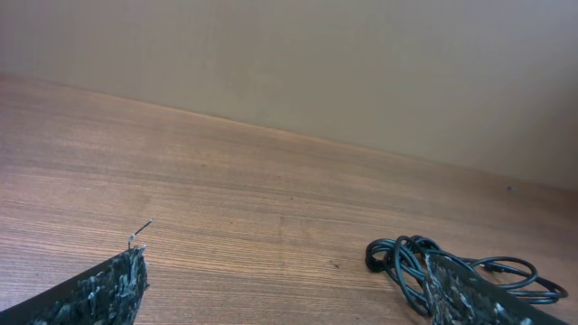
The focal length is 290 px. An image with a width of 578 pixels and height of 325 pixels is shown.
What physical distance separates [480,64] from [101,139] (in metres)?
0.716

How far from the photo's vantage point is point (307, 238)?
0.367m

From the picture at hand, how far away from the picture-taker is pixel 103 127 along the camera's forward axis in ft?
1.499

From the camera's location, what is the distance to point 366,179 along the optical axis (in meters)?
0.543

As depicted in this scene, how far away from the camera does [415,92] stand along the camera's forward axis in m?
0.623

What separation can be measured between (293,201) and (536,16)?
1.967 feet

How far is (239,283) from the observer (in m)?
0.287

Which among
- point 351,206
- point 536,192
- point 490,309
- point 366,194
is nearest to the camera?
point 490,309

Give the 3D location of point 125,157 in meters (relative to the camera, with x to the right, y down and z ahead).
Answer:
(-0.229, -0.008, 0.408)

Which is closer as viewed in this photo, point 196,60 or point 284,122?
point 196,60

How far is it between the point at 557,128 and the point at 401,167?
42.0 centimetres

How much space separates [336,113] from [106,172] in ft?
1.453

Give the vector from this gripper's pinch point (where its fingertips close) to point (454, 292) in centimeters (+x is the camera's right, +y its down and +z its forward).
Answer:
(4.6, 0.2, -1.6)

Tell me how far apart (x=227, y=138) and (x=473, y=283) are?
494mm

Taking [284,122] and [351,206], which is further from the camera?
[284,122]

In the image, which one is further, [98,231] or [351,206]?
[351,206]

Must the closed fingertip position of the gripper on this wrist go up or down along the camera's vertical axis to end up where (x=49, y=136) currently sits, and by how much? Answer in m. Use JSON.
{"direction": "up", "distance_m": 0.071}

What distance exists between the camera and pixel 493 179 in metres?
0.722

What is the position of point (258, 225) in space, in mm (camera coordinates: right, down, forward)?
(-38, 76, 363)

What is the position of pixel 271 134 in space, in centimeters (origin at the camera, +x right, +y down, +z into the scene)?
(-3.7, -5.8, 60.0)

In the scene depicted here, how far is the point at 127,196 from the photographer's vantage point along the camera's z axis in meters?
0.346

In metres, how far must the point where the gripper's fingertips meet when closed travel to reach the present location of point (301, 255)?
0.256

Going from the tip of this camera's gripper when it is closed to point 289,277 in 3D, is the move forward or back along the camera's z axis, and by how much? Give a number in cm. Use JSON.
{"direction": "forward", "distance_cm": 21.3}

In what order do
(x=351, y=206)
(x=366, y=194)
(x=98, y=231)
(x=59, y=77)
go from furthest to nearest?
(x=59, y=77), (x=366, y=194), (x=351, y=206), (x=98, y=231)

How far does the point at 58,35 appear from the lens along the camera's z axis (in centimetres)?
51.2

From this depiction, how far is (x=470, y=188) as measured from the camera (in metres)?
0.639

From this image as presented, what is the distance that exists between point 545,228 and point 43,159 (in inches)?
33.08
